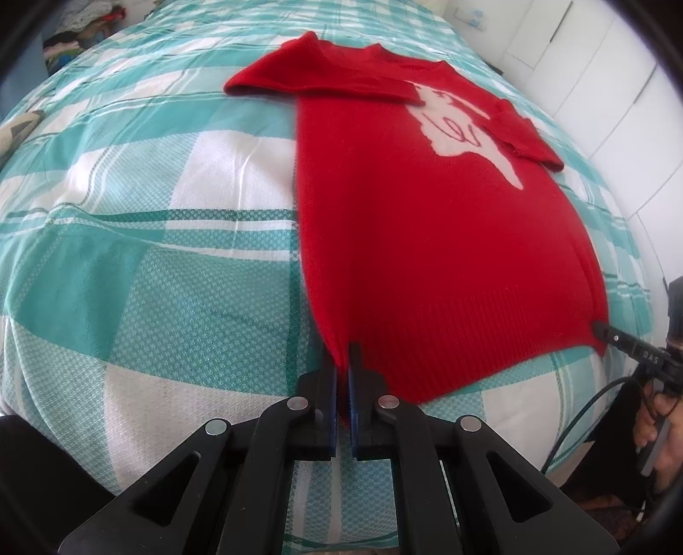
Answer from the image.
Query: Report the depth value at pixel (291, 363). I need it in millimeters. Return JSON.
Result: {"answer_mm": 99}
Query: So how far is pixel (342, 310) from pixel (404, 264)? I need it in millimeters. Return JSON.
Result: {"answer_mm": 43}
Query: Pixel (404, 264) is less than 300 mm from camera, true? Return JSON.
Result: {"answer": true}
Query: How far does the camera sit from pixel (235, 209)? I need it in millimeters. Return JSON.
Result: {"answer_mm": 132}
Query: How far is pixel (235, 209) away from pixel (236, 390)? I need it in millimeters. Return JSON.
Result: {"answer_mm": 93}
Query: hey which is further back, pixel (236, 390) or pixel (432, 178)
Return JSON.
Result: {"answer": "pixel (432, 178)"}
Query: how far is it pixel (549, 173) to pixel (291, 363)
I need it in millimeters. Return JSON.
Result: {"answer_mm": 429}
